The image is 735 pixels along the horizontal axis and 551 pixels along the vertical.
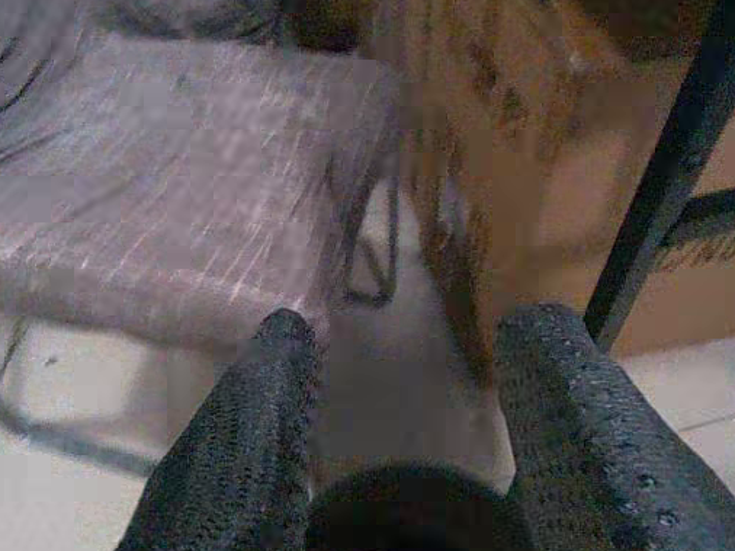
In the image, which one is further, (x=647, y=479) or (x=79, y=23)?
(x=79, y=23)

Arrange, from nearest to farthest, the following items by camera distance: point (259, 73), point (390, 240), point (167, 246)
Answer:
1. point (167, 246)
2. point (259, 73)
3. point (390, 240)

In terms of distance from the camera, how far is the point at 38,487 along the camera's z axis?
75.5 cm

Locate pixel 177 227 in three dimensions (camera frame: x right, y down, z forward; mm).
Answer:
(-157, -39, 489)

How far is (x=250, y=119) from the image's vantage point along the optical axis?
0.590 meters

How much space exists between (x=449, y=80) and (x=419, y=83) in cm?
13.5

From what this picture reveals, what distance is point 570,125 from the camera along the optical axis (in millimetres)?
532

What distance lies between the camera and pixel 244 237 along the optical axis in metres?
0.480

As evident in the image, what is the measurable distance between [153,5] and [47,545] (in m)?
0.714

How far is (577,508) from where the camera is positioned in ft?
0.220

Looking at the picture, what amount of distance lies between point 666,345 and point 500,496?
0.518m

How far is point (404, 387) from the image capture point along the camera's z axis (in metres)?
0.868

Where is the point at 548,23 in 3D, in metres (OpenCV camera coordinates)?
(0.156, -0.218, 0.523)

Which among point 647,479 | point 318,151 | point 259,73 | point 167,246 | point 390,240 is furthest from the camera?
point 390,240

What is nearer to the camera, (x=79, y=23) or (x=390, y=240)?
(x=79, y=23)

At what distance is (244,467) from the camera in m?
0.065

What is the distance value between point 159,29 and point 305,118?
1.224 feet

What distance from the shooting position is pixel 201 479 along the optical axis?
63 mm

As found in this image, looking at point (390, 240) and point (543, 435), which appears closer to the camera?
point (543, 435)

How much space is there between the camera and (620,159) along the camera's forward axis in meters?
0.567

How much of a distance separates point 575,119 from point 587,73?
0.044 meters

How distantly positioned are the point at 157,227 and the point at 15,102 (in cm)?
27.7

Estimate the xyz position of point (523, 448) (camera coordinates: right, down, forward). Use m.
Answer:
(0.022, 0.025, 0.085)
